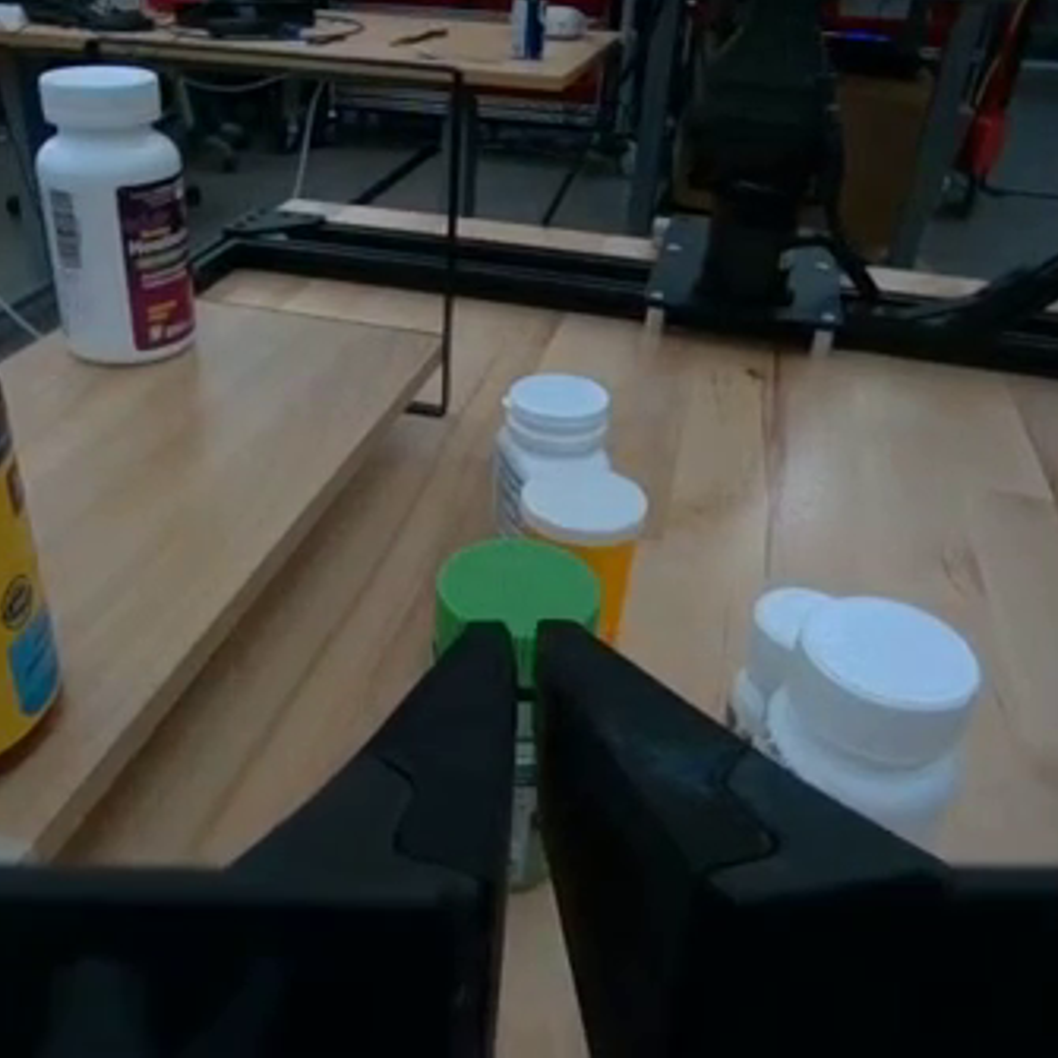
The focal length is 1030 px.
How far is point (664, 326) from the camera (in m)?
0.694
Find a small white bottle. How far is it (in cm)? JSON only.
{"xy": [108, 162], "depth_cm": 44.6}
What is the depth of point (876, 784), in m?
0.252
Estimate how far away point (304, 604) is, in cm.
42.2
